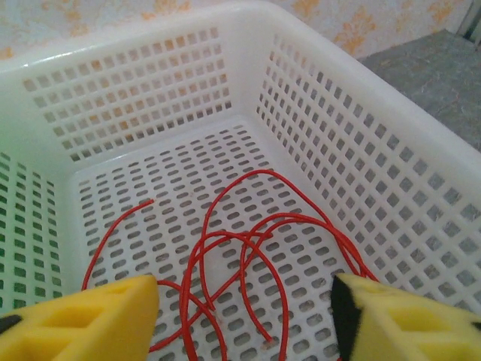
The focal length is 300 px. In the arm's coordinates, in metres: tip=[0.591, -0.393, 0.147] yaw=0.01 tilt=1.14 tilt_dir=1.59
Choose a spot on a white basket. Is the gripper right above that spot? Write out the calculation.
White basket: pixel (391, 172)
Going straight down, the gripper lands at: (245, 353)
Error right in the image ≈ 0.089 m
Error up in the image ≈ 0.083 m
Image right, in the arm's axes = (cos(yaw), sin(yaw)) = (cos(0.01), sin(0.01)) = (1.000, 0.010)
Image up, in the arm's axes = (-sin(yaw), cos(yaw)) = (-0.010, 1.000)
Move = error right * image right + error up * image up = 0.089 * (1.000, 0.010) + 0.083 * (-0.010, 1.000) = (0.088, 0.084) m
Goal = tip + move = (0.591, -0.393) + (0.088, 0.084) = (0.679, -0.309) m
Length of the move = sqrt(0.088^2 + 0.084^2) = 0.122 m
Lined up (within 0.02 m)? 0.122 >= 0.02, so no
